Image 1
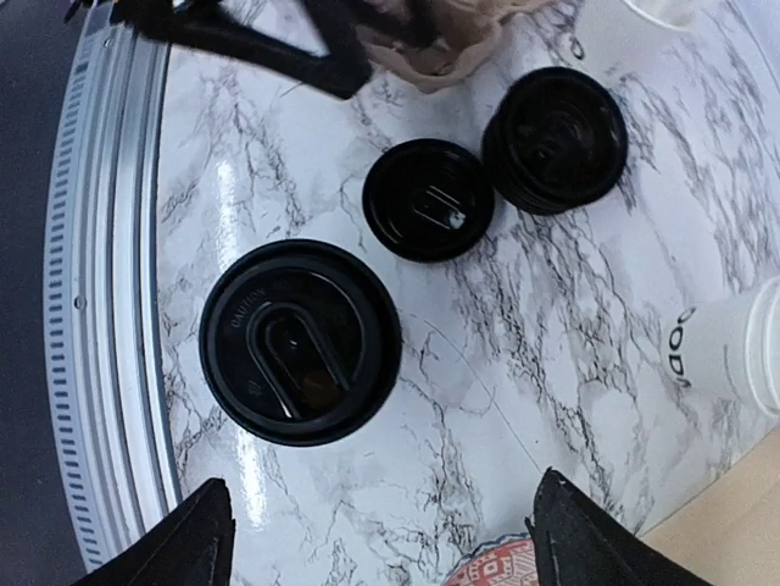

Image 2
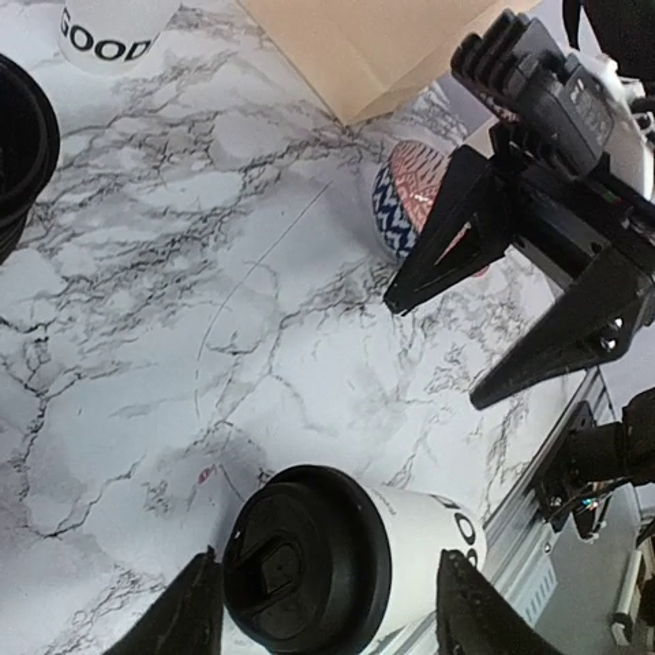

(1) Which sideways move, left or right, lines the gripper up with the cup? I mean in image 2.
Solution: left
